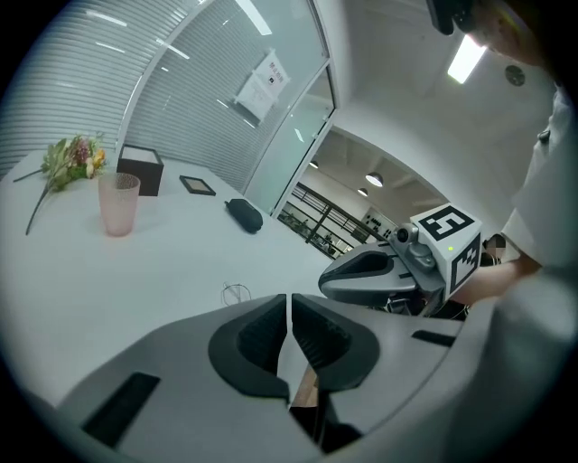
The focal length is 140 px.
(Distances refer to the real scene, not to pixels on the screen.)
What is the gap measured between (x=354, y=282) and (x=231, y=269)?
0.238m

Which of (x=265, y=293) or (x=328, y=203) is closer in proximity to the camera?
(x=265, y=293)

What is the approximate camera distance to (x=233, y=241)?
0.352 m

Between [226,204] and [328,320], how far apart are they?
54.2 centimetres

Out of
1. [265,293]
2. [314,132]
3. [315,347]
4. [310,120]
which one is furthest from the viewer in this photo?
[314,132]

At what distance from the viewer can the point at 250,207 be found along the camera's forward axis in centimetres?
44.7

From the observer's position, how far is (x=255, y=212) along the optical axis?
1.425ft

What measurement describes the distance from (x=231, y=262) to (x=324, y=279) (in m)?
0.216

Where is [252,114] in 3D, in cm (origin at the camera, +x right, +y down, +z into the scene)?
(-27.0, -87.9, 84.1)

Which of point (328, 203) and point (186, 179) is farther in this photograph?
point (328, 203)

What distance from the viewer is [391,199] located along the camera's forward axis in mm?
3672

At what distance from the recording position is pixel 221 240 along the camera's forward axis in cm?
32.7

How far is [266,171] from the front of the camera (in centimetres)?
149.9

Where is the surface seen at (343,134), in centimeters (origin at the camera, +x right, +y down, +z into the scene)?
(97.7, -167.1, 201.0)

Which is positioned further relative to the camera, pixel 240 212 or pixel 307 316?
pixel 240 212

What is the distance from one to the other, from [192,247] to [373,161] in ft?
16.206

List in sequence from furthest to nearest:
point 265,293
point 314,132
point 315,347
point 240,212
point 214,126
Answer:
point 314,132 → point 214,126 → point 240,212 → point 265,293 → point 315,347

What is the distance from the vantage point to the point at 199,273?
21.6 centimetres

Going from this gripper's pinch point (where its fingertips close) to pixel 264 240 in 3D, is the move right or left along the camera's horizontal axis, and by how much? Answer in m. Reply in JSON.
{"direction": "left", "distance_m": 0.087}

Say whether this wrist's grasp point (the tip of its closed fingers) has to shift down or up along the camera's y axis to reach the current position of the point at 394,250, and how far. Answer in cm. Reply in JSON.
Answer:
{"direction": "up", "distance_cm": 2.6}

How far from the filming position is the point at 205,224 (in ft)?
1.123

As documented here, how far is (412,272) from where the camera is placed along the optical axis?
0.370 ft

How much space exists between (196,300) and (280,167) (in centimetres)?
180.7

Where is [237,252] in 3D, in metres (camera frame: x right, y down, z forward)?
(-0.125, 0.058, 0.326)

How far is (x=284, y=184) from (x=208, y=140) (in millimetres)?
1431

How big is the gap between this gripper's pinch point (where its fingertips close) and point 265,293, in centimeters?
18.2

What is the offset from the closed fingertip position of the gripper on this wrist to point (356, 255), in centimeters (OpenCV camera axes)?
(8.5, -1.8, 6.3)
